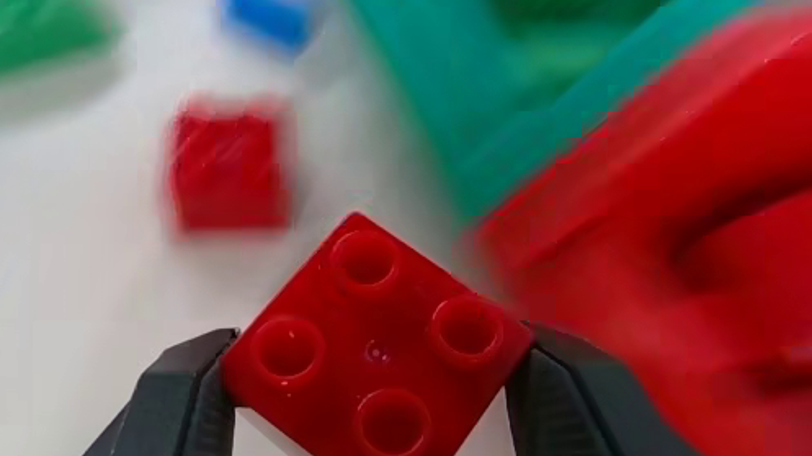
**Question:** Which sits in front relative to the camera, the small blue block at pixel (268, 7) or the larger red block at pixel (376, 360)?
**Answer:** the larger red block

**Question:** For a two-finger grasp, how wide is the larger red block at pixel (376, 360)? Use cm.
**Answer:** 3.2 centimetres

